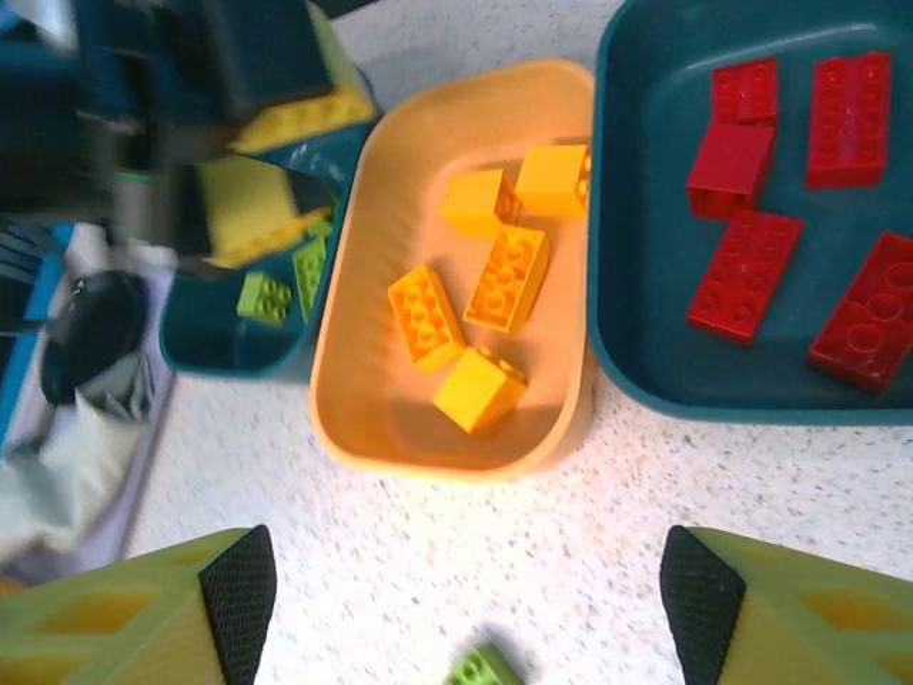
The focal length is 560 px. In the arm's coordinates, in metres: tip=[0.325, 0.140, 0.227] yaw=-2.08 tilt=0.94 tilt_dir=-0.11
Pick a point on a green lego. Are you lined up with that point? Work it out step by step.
Green lego: pixel (264, 298)
Going straight down, the gripper lands at: (673, 563)
Error right in the image ≈ -0.271 m
Error up in the image ≈ 0.196 m
Image right, in the arm's axes = (cos(yaw), sin(yaw)) = (cos(-2.08), sin(-2.08)) = (-0.487, -0.873)
Image up, in the arm's axes = (-sin(yaw), cos(yaw)) = (0.873, -0.487)
Move = error right · image right + error up · image up = -0.271 · (-0.487, -0.873) + 0.196 · (0.873, -0.487) = (0.303, 0.141) m
New position = tip + move = (0.325, 0.140) + (0.303, 0.141) = (0.628, 0.281) m
Distance to move = √(0.303² + 0.141²) = 0.334 m
Lined up (within 0.02 m)? 0.334 ≥ 0.02, so no
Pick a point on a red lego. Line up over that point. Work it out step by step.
Red lego: pixel (749, 263)
Going straight down, the gripper lands at: (673, 563)
Error right in the image ≈ 0.060 m
Error up in the image ≈ 0.137 m
Image right, in the arm's axes = (cos(yaw), sin(yaw)) = (cos(-2.08), sin(-2.08)) = (-0.487, -0.873)
Image up, in the arm's axes = (-sin(yaw), cos(yaw)) = (0.873, -0.487)
Move = error right · image right + error up · image up = 0.060 · (-0.487, -0.873) + 0.137 · (0.873, -0.487) = (0.090, -0.119) m
New position = tip + move = (0.325, 0.140) + (0.090, -0.119) = (0.415, 0.021) m
Distance to move = √(0.090² + (-0.119)²) = 0.149 m
Already lined up (within 0.02 m)? 0.149 ≥ 0.02, so no
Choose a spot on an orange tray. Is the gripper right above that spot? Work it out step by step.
Orange tray: pixel (378, 421)
Going straight down, the gripper lands at: (673, 563)
Error right in the image ≈ -0.167 m
Error up in the image ≈ 0.089 m
Image right, in the arm's axes = (cos(yaw), sin(yaw)) = (cos(-2.08), sin(-2.08)) = (-0.487, -0.873)
Image up, in the arm's axes = (-sin(yaw), cos(yaw)) = (0.873, -0.487)
Move = error right · image right + error up · image up = -0.167 · (-0.487, -0.873) + 0.089 · (0.873, -0.487) = (0.159, 0.102) m
New position = tip + move = (0.325, 0.140) + (0.159, 0.102) = (0.484, 0.242) m
Distance to move = √(0.159² + 0.102²) = 0.189 m
Lined up (within 0.02 m)? 0.189 ≥ 0.02, so no
